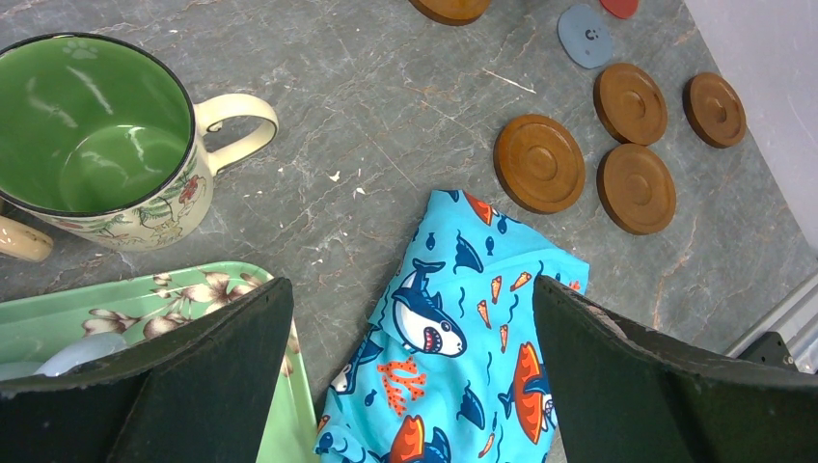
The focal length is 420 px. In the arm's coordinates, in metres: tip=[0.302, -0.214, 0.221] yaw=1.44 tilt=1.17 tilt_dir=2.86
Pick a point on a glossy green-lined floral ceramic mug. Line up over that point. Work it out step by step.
Glossy green-lined floral ceramic mug: pixel (109, 168)
Going straight down, the gripper lands at: (326, 318)
Offset right in the image ~ -0.164 m
Offset up in the image ~ 0.104 m
Image right, in the arm's axes = (cos(yaw), sin(yaw)) = (cos(1.44), sin(1.44)) = (0.130, 0.991)
Image up, in the arm's axes = (-sin(yaw), cos(yaw)) = (-0.991, 0.130)
Move = offset right * image right + offset up * image up = -0.164 * (0.130, 0.991) + 0.104 * (-0.991, 0.130) = (-0.124, -0.149) m
Target = tip + move = (0.302, -0.214) + (-0.124, -0.149) = (0.178, -0.363) m
Distance to move = sqrt((-0.124)**2 + (-0.149)**2) = 0.194 m
Lined up before the move (within 0.02 m)? 0.194 >= 0.02, so no
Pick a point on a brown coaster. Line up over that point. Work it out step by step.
Brown coaster: pixel (537, 154)
Going straight down, the gripper lands at: (326, 318)
Offset right in the image ~ 0.212 m
Offset up in the image ~ 0.173 m
Image right, in the arm's axes = (cos(yaw), sin(yaw)) = (cos(1.44), sin(1.44)) = (0.130, 0.991)
Image up, in the arm's axes = (-sin(yaw), cos(yaw)) = (-0.991, 0.130)
Move = offset right * image right + offset up * image up = 0.212 * (0.130, 0.991) + 0.173 * (-0.991, 0.130) = (-0.144, 0.233) m
Target = tip + move = (0.302, -0.214) + (-0.144, 0.233) = (0.158, 0.019) m
Distance to move = sqrt((-0.144)**2 + 0.233**2) = 0.274 m
Lined up before the move (within 0.02 m)? 0.274 >= 0.02, so no
